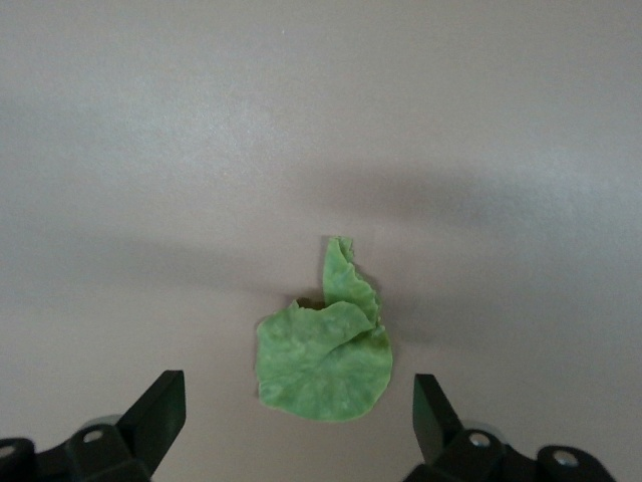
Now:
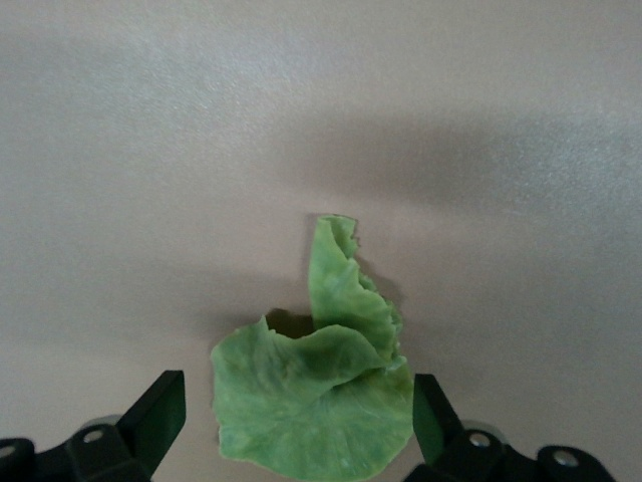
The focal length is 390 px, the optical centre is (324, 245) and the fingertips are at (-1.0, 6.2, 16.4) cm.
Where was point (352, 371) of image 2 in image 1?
[352, 333]
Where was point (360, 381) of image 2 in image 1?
[356, 341]
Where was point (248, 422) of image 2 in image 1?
[281, 375]
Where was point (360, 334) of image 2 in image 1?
[357, 307]
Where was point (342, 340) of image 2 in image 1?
[346, 311]
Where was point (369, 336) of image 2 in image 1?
[363, 309]
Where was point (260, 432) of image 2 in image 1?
[289, 383]
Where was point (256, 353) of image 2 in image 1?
[289, 325]
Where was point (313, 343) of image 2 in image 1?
[327, 314]
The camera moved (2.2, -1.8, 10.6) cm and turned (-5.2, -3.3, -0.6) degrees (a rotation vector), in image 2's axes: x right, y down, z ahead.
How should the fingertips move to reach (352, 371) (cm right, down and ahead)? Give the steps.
Match in image 1: (352, 333)
Lens distortion: small
With the camera's turn undone = (352, 333) rotated by (5.2, 3.3, 0.6) degrees = (373, 297)
Shift in y = 297 - 371 = -74 px
Pixels from centre = 297 - 245 = 52 px
Depth = (focal length · move down - pixels from centre · move ahead) / shift = (390 · (-1.8) - 52 · 10.6) / (-74) = (-702 - 551.2) / (-74) = -1253.2 / (-74) = 16.9 cm
Right of the camera = (x - centre x) · depth / focal length = (352 - 324) · 16.9 / 390 = 1.2 cm
Down from the camera = (y - centre y) · depth / focal length = (371 - 245) · 16.9 / 390 = 5.5 cm
From the fingertips = (right, down, depth) - fingertips = (1.2, 5.5, 16.9) - (-1.0, 6.2, 16.4) = (2.2, -0.7, 0.5) cm
Between the fingers? maybe
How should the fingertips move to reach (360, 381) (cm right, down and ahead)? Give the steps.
Match in image 1: (356, 341)
Lens distortion: small
With the camera's turn undone = (356, 341) rotated by (5.2, 3.3, 0.6) degrees = (377, 305)
Shift in y = 305 - 381 = -76 px
Pixels from centre = 305 - 245 = 60 px
Depth = (focal length · move down - pixels from centre · move ahead) / shift = (390 · (-1.8) - 60 · 10.6) / (-76) = (-702 - 636) / (-76) = -1338 / (-76) = 17.6 cm
Right of the camera = (x - centre x) · depth / focal length = (360 - 324) · 17.6 / 390 = 1.6 cm
Down from the camera = (y - centre y) · depth / focal length = (381 - 245) · 17.6 / 390 = 6.1 cm
From the fingertips = (right, down, depth) - fingertips = (1.6, 6.1, 17.6) - (-1.0, 6.2, 16.4) = (2.6, -0.1, 1.2) cm
Between the fingers? maybe
